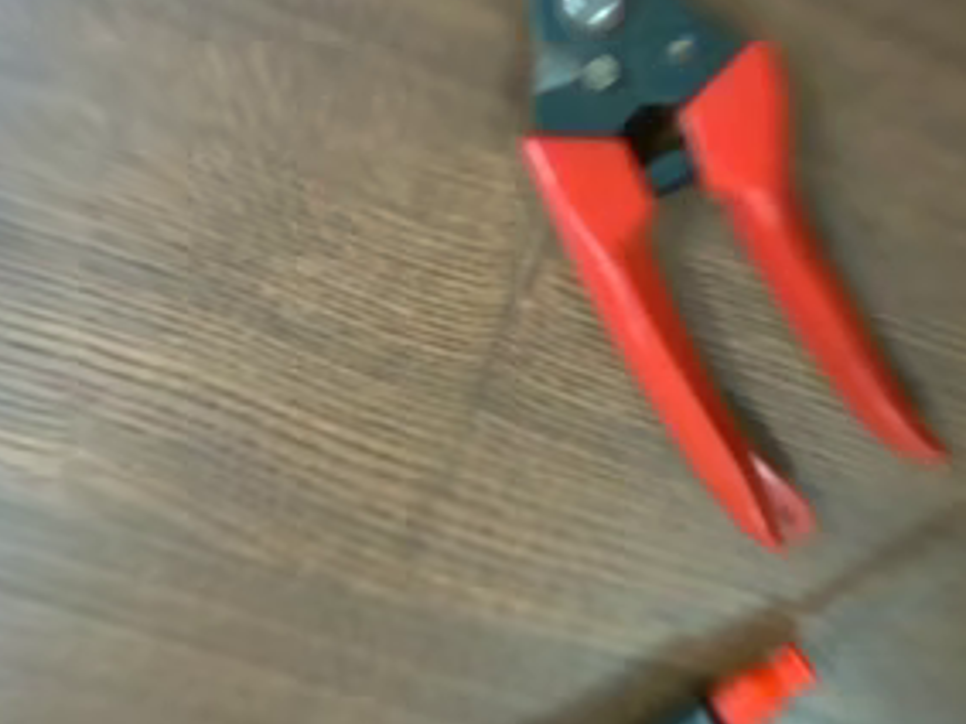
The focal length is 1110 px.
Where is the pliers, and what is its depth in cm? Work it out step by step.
Location: (660, 90)
Edges: (553, 224), (785, 123)
Apparent size = sqrt((785 - 553)^2 + (224 - 123)^2) = 253 px
True size ≈ 4.8 cm
Depth = focal length * true size / apparent size = 1110 * 4.8 / 253 = 21.1 cm
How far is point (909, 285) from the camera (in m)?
0.236
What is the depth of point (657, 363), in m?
0.220
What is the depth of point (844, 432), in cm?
24.4
